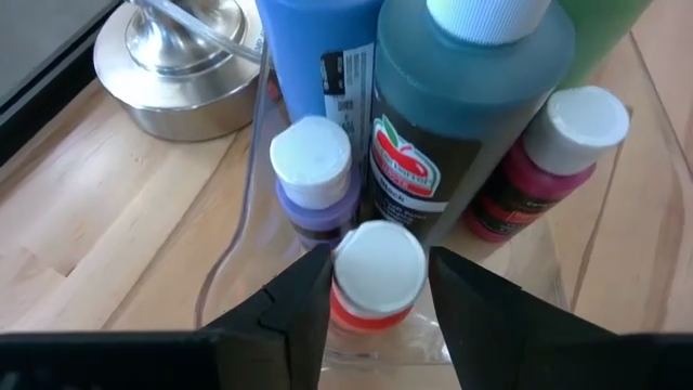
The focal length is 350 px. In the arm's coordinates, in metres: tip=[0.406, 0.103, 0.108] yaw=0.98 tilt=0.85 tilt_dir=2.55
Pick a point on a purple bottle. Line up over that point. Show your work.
Purple bottle: pixel (315, 184)
Going straight down, the gripper lands at: (381, 259)
Gap right in the picture ≈ -0.021 m
Gap up in the picture ≈ 0.023 m
Picture right, in the arm's axes = (cos(yaw), sin(yaw)) = (cos(0.98), sin(0.98)) = (0.557, 0.830)
Picture up, in the arm's axes = (-sin(yaw), cos(yaw)) = (-0.830, 0.557)
Move = gap right * picture right + gap up * picture up = -0.021 * (0.557, 0.830) + 0.023 * (-0.830, 0.557) = (-0.031, -0.005) m
Target = tip + move = (0.406, 0.103) + (-0.031, -0.005) = (0.375, 0.098) m
Distance to move = sqrt((-0.031)^2 + (-0.005)^2) = 0.031 m
Lined up before moving (within 0.02 m)? 0.031 >= 0.02, so no
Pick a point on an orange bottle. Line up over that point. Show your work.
Orange bottle: pixel (374, 284)
Going straight down, the gripper lands at: (381, 259)
Gap right in the picture ≈ -0.004 m
Gap up in the picture ≈ -0.009 m
Picture right, in the arm's axes = (cos(yaw), sin(yaw)) = (cos(0.98), sin(0.98)) = (0.557, 0.830)
Picture up, in the arm's axes = (-sin(yaw), cos(yaw)) = (-0.830, 0.557)
Move = gap right * picture right + gap up * picture up = -0.004 * (0.557, 0.830) + (-0.009) * (-0.830, 0.557) = (0.005, -0.008) m
Target = tip + move = (0.406, 0.103) + (0.005, -0.008) = (0.411, 0.095) m
Distance to move = sqrt(0.005^2 + (-0.008)^2) = 0.009 m
Lined up before moving (within 0.02 m)? 0.009 < 0.02, so yes
